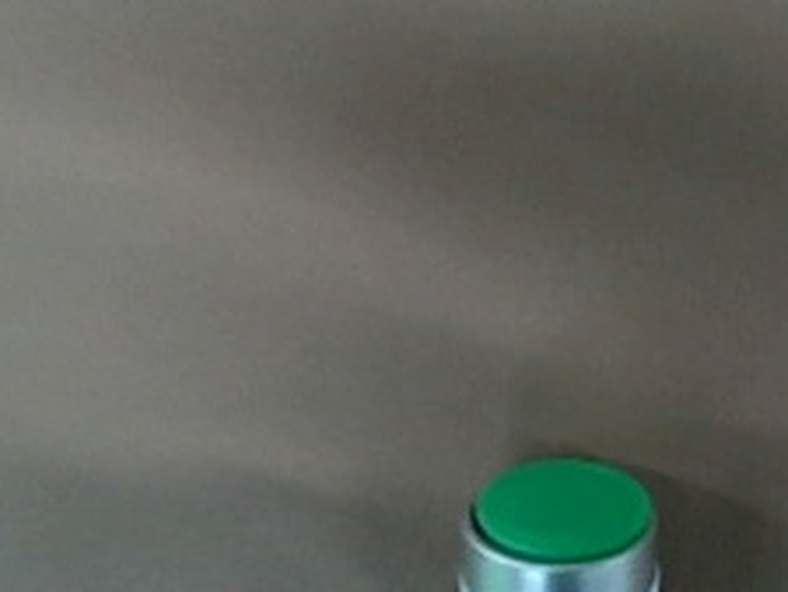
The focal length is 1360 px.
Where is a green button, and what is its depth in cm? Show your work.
Pixel: (551, 509)
Endpoints: (474, 511), (649, 511)
Span in pixels = 649 − 474 = 175 px
Physical span ≈ 2.5 cm
Depth = focal length × physical span / span in pixels = 1360 × 2.5 / 175 = 19.4 cm
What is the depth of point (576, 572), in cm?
18.4
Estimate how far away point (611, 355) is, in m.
0.197
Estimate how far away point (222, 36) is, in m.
0.184
